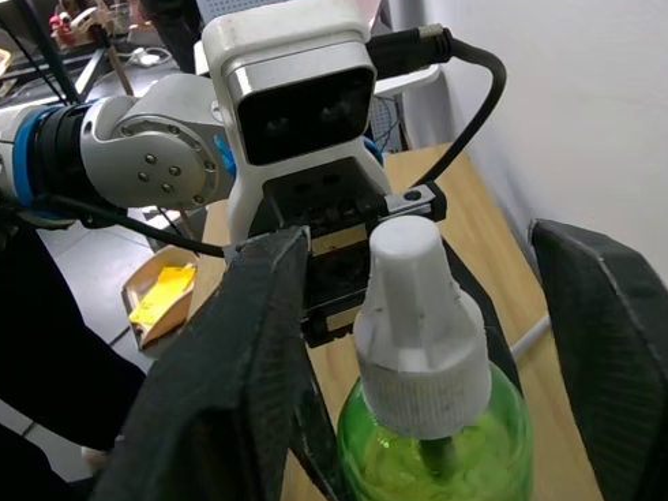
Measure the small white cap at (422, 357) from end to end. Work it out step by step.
Physical span ≈ 4.3 cm
Endpoints: (402, 218), (434, 438)
Span in the image = sqrt((434 - 402)^2 + (438 - 218)^2) = 222 px
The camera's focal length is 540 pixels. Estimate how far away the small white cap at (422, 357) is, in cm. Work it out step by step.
Distance from the camera = focal length * physical span / span in the image = 540 * 4.3 / 222 = 10.5 cm
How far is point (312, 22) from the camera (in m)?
0.142
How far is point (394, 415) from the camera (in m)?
0.103
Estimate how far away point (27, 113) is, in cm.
25.6
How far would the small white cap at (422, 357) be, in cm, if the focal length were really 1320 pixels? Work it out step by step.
Distance from the camera = focal length * physical span / span in the image = 1320 * 4.3 / 222 = 25.6 cm
